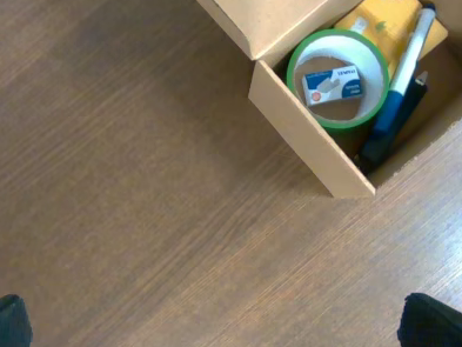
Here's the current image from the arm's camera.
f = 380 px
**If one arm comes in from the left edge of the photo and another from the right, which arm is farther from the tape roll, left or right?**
left

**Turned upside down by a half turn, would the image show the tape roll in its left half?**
yes

